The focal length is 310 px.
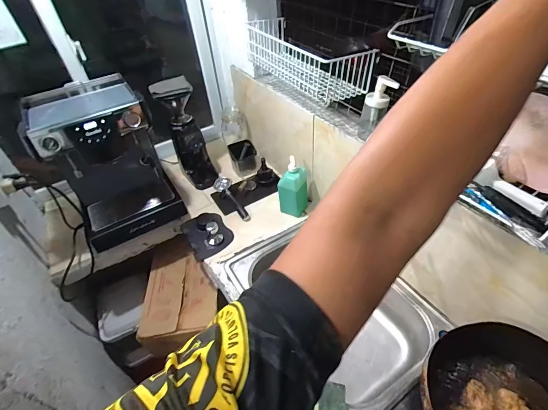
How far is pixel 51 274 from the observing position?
1087 millimetres

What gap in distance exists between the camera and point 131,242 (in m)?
1.19

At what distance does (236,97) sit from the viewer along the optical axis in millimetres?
1477

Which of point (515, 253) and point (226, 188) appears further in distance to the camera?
point (226, 188)

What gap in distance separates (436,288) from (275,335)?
831 millimetres

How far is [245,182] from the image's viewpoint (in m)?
1.31

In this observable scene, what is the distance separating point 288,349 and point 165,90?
126.2 centimetres

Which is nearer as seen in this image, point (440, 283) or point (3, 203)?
point (440, 283)

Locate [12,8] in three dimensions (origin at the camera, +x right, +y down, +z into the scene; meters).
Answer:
(-0.968, -0.729, 1.132)

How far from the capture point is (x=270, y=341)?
0.545 feet

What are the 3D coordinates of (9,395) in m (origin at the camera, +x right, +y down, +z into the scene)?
(-0.533, 0.384, 0.619)

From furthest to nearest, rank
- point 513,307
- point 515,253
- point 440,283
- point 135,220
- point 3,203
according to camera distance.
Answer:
1. point 135,220
2. point 3,203
3. point 440,283
4. point 513,307
5. point 515,253

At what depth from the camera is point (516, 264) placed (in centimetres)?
61.8

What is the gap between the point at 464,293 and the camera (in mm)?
777

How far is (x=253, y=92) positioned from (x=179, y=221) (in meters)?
0.64

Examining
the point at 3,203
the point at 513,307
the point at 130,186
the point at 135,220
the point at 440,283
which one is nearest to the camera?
the point at 513,307

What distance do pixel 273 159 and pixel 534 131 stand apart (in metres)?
0.98

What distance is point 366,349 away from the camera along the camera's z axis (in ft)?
3.13

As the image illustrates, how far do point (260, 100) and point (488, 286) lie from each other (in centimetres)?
103.9

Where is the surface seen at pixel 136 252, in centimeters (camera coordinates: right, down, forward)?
(-55.7, 19.2, 123.7)

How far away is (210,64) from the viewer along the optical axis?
151.8 cm

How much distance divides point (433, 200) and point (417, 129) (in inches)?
1.91

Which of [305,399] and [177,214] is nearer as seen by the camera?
[305,399]
